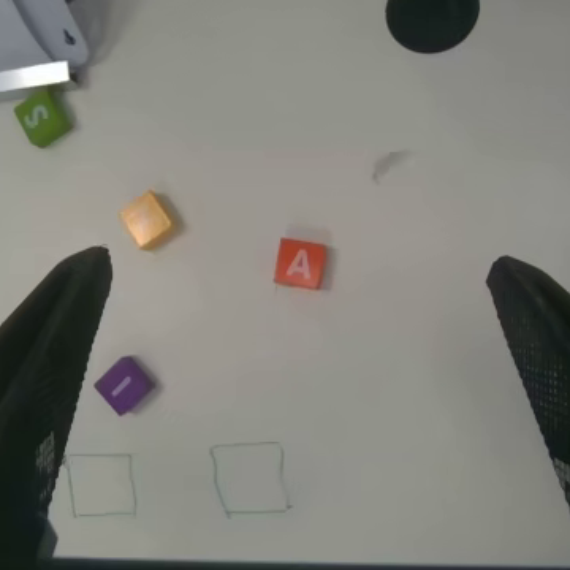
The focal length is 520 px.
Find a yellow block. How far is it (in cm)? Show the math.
Location: (144, 216)
Edge pixels: (134, 201), (160, 241)
Apparent size = sqrt((160 - 134)^2 + (241 - 201)^2) = 48 px
Physical size ≈ 3.3 cm
Distance = focal length * physical size / apparent size = 520 * 3.3 / 48 = 35.8 cm
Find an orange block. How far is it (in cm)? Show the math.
Location: (300, 254)
Edge pixels: (277, 260), (324, 268)
Apparent size = sqrt((324 - 277)^2 + (268 - 260)^2) = 48 px
Physical size ≈ 3.1 cm
Distance = focal length * physical size / apparent size = 520 * 3.1 / 48 = 33.6 cm
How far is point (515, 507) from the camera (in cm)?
32.6
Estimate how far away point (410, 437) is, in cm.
33.7
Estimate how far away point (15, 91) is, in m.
0.37
